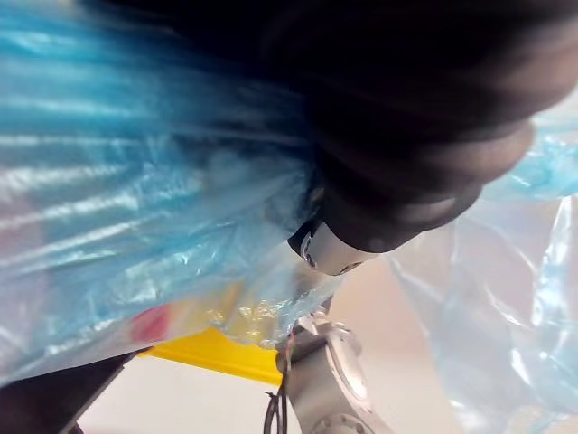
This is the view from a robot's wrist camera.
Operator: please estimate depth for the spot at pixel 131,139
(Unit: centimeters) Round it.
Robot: From the viewpoint of this photo, the spot at pixel 131,139 is 8 cm away.
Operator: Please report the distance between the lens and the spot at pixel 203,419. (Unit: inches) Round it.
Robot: The estimated depth of the spot at pixel 203,419 from the camera is 23 in.
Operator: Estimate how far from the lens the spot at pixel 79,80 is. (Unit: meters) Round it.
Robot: Relative to the camera, the spot at pixel 79,80 sits at a depth of 0.07 m.
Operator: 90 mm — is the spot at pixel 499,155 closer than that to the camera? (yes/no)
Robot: Yes
